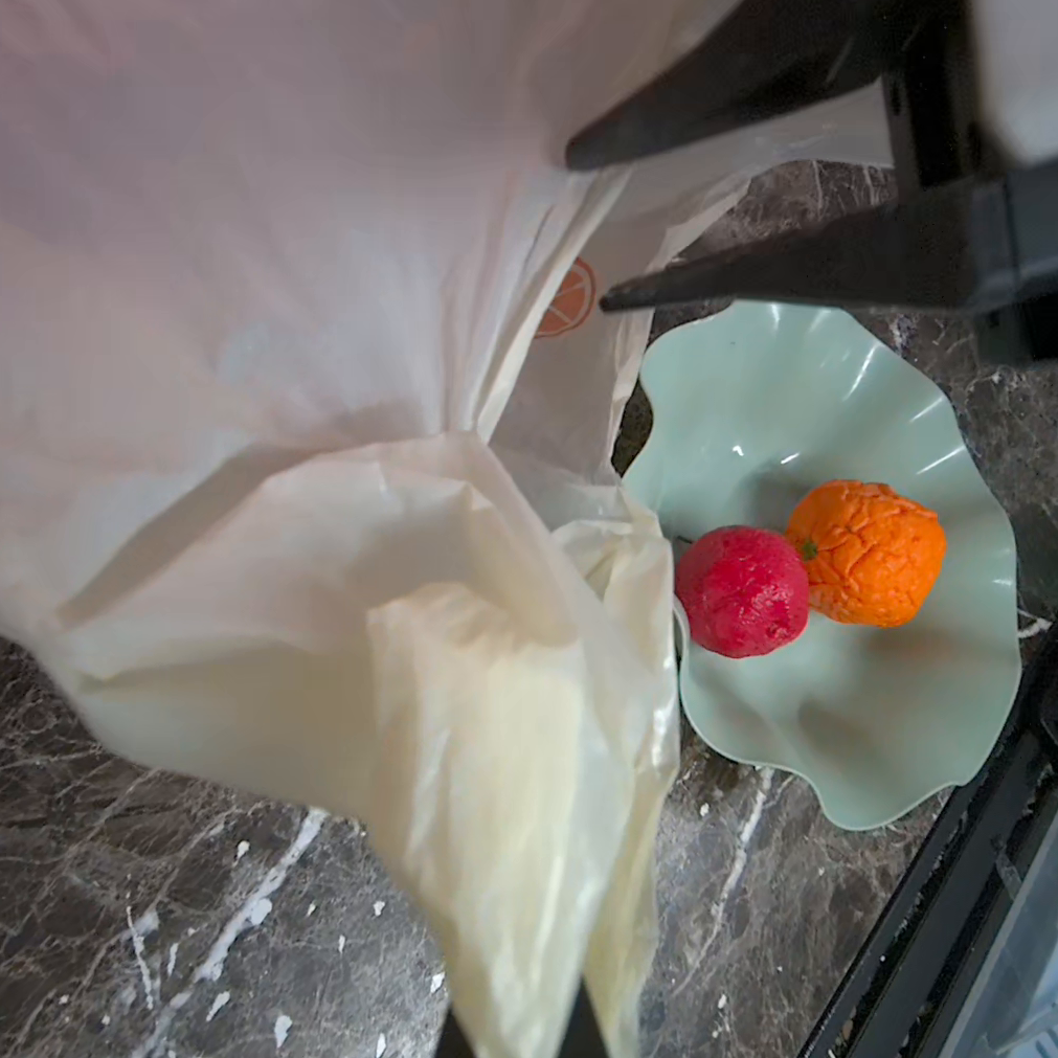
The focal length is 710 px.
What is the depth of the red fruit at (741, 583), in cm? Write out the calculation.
Real span ~ 5.4 cm
Edge pixels: (723, 528), (764, 653)
Span in the image = sqrt((764 - 723)**2 + (653 - 528)**2) = 132 px
Distance = focal length * real span / span in the image = 710 * 5.4 / 132 = 29.0 cm
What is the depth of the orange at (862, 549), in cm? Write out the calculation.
Real span ~ 6.2 cm
Edge pixels: (829, 616), (892, 490)
Span in the image = sqrt((892 - 829)**2 + (616 - 490)**2) = 141 px
Distance = focal length * real span / span in the image = 710 * 6.2 / 141 = 31.2 cm
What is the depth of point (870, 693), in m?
0.346
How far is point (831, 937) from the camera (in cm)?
32.8
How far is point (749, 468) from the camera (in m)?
0.378
